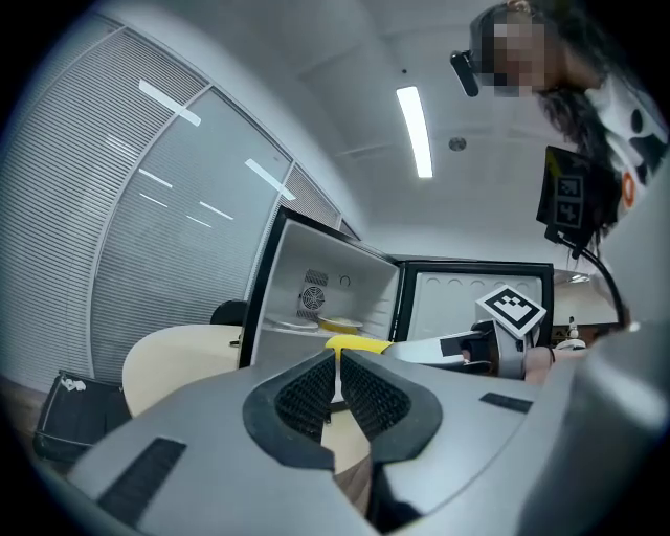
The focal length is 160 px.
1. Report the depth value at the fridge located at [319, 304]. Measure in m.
The camera is 0.56 m from the fridge located at [319, 304].
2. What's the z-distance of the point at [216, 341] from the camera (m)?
The camera is 0.57 m from the point at [216, 341].
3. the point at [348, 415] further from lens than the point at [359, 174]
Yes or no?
No
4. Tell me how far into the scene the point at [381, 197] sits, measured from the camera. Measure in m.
Maybe 3.14 m.
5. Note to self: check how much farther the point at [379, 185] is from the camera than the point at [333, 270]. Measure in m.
2.21 m farther.
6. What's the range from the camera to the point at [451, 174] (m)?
Close to 2.05 m.
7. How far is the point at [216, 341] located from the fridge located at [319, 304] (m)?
About 0.52 m apart.
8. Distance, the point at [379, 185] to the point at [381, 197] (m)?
Roughly 0.36 m.
